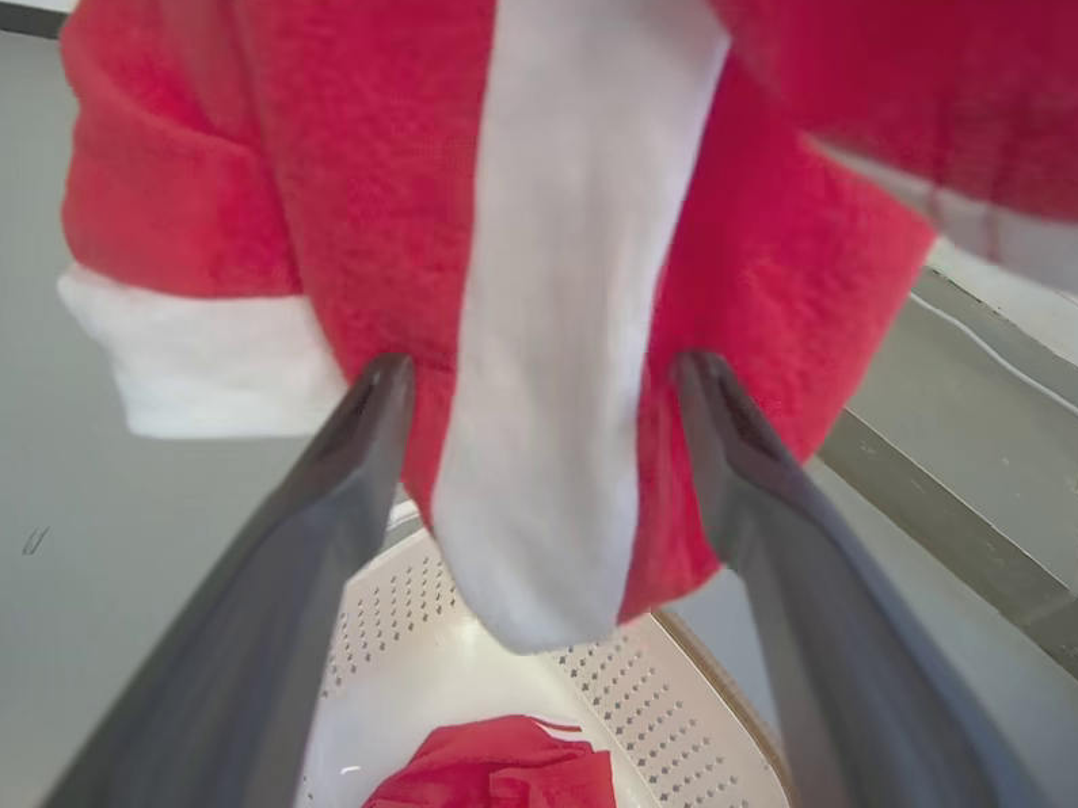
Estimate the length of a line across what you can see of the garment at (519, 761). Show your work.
Physical span ≈ 13.3 cm
Edges: (410, 761), (609, 761)
Span in pixels = 609 - 410 = 199 px
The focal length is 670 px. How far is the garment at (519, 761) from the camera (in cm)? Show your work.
Distance from the camera = focal length × physical span / span in pixels = 670 × 13.3 / 199 = 44.8 cm
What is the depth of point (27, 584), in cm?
47.4
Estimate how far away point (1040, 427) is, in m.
0.675
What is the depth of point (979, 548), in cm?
58.8
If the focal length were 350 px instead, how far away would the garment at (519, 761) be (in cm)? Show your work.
Distance from the camera = focal length × physical span / span in pixels = 350 × 13.3 / 199 = 23.4 cm
